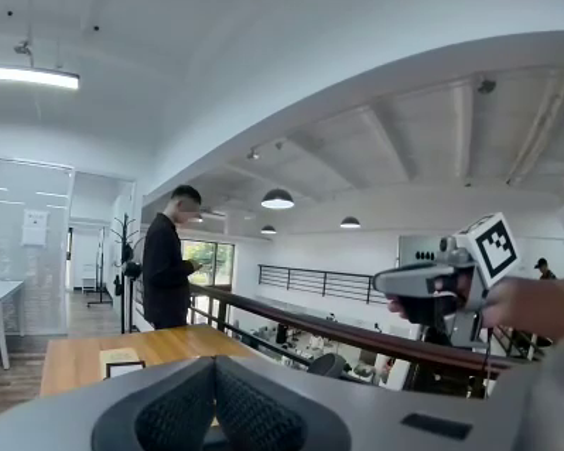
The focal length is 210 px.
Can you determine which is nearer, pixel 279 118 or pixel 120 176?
pixel 279 118

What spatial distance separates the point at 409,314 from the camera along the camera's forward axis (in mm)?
315

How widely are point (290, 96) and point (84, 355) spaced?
5.750ft

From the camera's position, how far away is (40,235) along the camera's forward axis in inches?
63.36

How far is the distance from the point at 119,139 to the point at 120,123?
11.12 inches

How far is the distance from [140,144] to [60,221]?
1754 millimetres

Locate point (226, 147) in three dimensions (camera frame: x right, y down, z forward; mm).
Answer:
(-420, -645, 1679)

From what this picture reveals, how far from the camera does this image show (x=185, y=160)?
2.07m

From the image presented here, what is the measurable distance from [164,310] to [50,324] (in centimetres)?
245.8

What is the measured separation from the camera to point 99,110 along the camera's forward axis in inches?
92.74

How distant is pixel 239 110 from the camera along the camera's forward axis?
154.4cm

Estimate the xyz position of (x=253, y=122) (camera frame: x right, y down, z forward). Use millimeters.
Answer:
(-163, -706, 1414)

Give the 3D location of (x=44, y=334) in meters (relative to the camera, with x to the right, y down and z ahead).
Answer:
(-3.050, 1.405, 1.428)

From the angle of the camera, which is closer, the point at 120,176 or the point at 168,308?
the point at 168,308

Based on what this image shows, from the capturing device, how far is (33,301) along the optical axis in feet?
4.61

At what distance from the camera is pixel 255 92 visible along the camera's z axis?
4.782 ft

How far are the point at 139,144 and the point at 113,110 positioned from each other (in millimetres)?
722

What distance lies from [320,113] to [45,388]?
185.2 centimetres

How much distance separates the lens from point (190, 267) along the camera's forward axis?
1.24m

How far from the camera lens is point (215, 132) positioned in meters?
1.73
